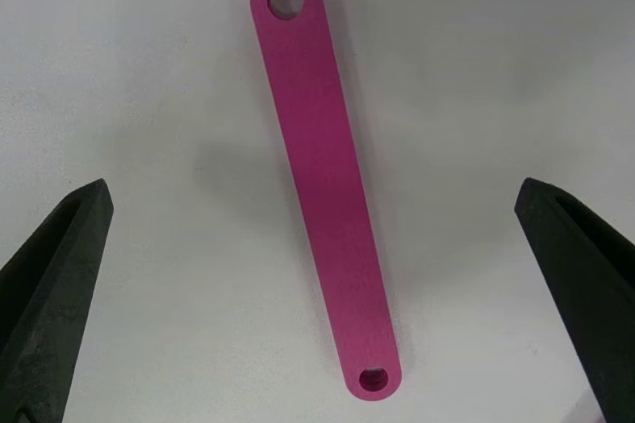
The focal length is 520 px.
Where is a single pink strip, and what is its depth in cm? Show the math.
Position in the image: (325, 179)
Endpoints: (296, 190), (360, 174)
Span in the image = √((360 - 296)² + (190 - 174)²) = 66 px
Actual span ≈ 1.8 cm
Depth = focal length × actual span / span in the image = 520 × 1.8 / 66 = 14.2 cm
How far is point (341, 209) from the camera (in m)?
0.145
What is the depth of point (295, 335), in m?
0.163
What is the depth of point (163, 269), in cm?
15.6
